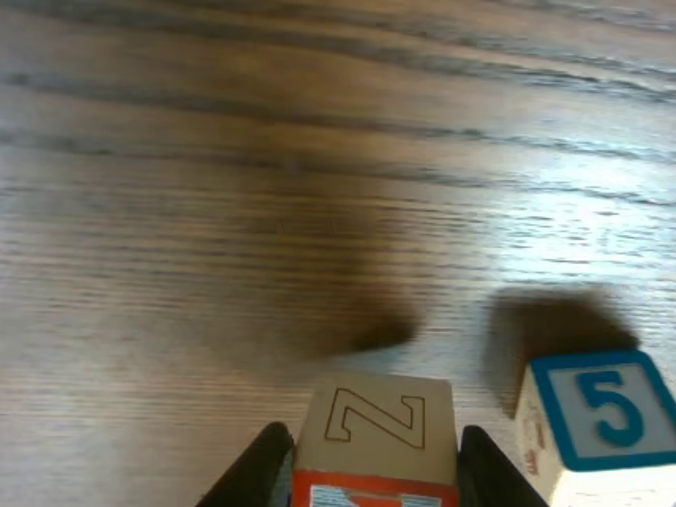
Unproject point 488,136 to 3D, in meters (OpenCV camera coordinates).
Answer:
(0.025, -0.020, 0.085)

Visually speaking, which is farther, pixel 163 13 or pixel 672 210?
pixel 672 210

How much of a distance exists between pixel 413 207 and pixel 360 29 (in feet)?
0.11

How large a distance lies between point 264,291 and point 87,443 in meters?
0.08

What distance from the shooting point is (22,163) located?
0.288 feet

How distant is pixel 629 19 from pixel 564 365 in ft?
0.26

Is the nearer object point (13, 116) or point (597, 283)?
point (13, 116)

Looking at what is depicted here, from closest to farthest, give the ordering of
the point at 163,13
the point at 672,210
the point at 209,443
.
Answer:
1. the point at 163,13
2. the point at 672,210
3. the point at 209,443

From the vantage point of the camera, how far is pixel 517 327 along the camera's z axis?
0.380 ft

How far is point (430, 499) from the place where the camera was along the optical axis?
0.264 feet

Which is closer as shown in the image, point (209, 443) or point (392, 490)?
point (392, 490)

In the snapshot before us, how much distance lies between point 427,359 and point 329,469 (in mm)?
48

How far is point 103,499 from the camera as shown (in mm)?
168

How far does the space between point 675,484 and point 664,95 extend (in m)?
0.08

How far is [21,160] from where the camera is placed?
0.287 ft

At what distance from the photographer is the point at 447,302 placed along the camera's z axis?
110mm

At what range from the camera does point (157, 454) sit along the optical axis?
150mm

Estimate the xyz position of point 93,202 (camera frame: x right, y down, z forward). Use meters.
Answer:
(-0.043, -0.009, 0.093)

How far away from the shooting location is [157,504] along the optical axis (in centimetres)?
17.2

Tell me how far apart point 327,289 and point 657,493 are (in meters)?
0.09

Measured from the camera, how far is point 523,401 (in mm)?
127

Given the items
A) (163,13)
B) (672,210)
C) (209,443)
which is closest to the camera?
(163,13)

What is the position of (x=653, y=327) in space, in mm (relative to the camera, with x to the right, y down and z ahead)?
(75, 18, 116)
